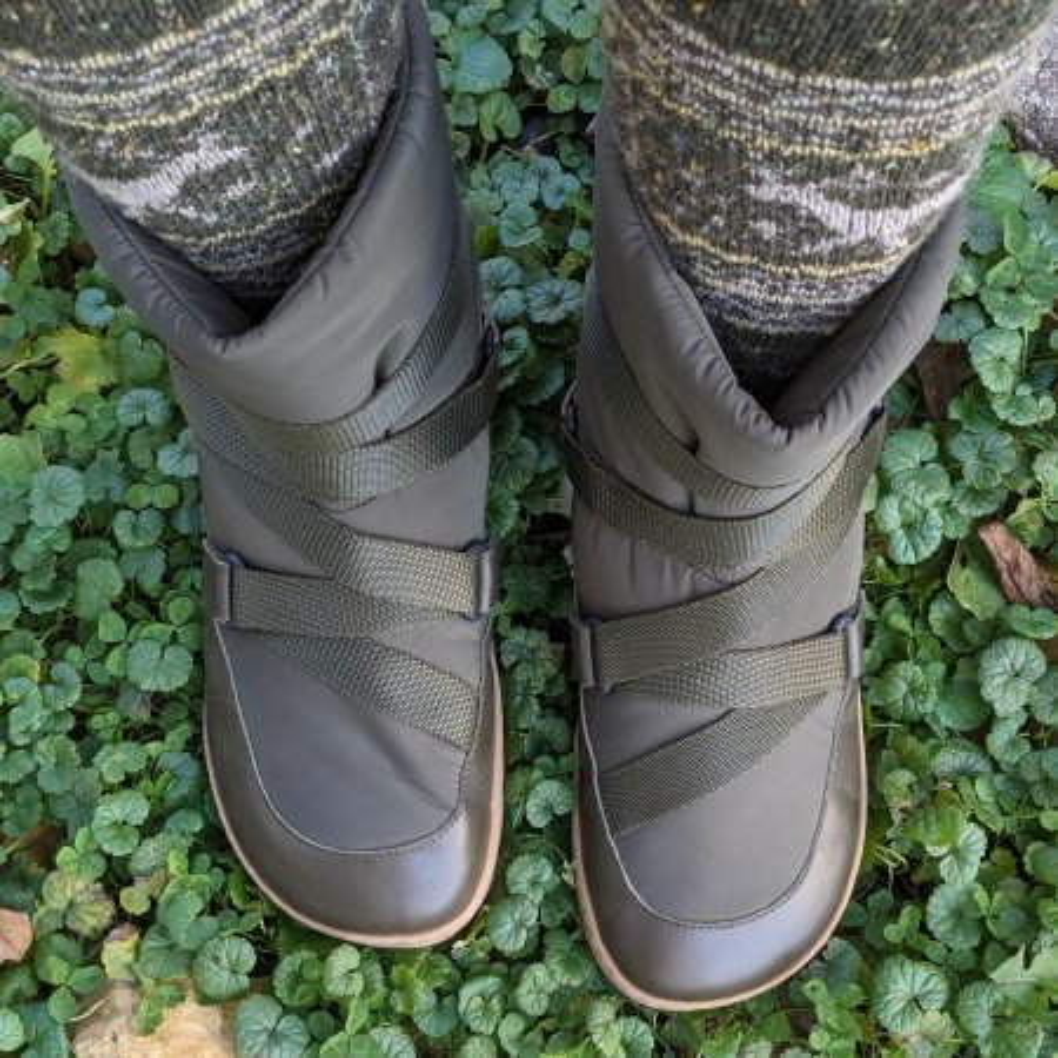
Question: Would you say the boot toe cap at (725, 878) sits under 49 in away from the camera? Return a boolean.
Answer: True

Question: distance camera the olive green boot at (715, 619)
Answer: 27.4 in.

Question: For this image, determine the depth of the padded boot collar at (704, 367).
Answer: 23.6 in.

Question: Tell me how far it is between the olive green boot at (715, 619) and the boot toe cap at (725, 878).
Answer: 3.5 in.

Question: how far the black strap buckle at (852, 638) from the padded boot collar at (704, 367)
Answer: 6.7 in.

Question: What's farther from the viewpoint: pixel (95, 440) or pixel (706, 767)?
Answer: Pixel (95, 440).

Question: Say the depth of pixel (313, 748).
Answer: 29.0 in.

